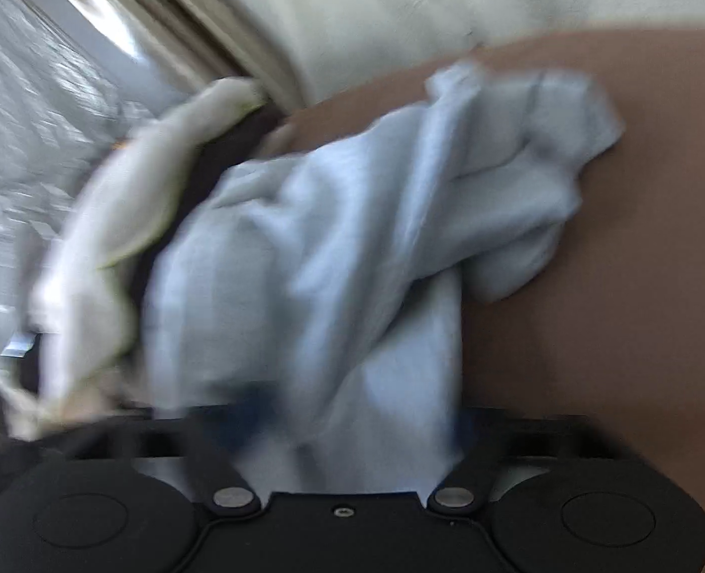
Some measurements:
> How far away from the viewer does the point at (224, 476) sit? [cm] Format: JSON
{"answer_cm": 6.0}
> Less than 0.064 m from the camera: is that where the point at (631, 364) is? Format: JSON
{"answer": false}
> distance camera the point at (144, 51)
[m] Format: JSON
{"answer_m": 0.759}
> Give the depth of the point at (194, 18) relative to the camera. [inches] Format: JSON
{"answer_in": 32.9}
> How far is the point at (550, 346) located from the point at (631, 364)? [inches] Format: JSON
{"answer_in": 1.5}
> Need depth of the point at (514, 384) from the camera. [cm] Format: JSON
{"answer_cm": 14.7}
